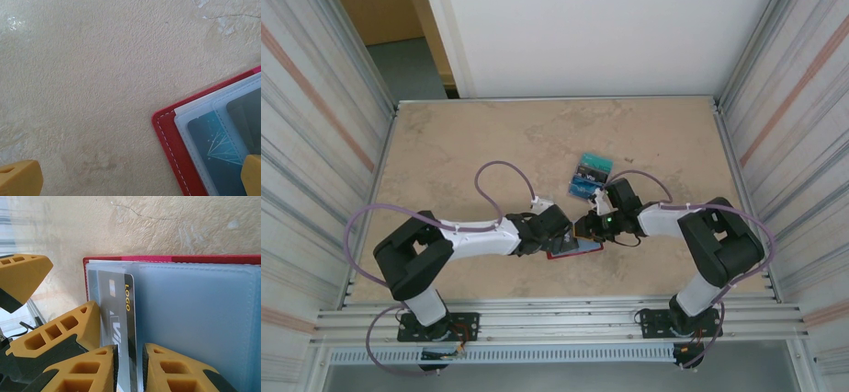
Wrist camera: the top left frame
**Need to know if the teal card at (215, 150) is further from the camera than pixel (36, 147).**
No

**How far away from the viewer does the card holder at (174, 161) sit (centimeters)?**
Approximately 10.5cm.

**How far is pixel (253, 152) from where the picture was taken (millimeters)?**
Roughly 91mm from the viewpoint.

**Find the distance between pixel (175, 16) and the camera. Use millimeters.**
That's 110mm.

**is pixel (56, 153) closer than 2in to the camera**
No

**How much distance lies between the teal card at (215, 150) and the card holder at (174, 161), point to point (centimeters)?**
2.2cm

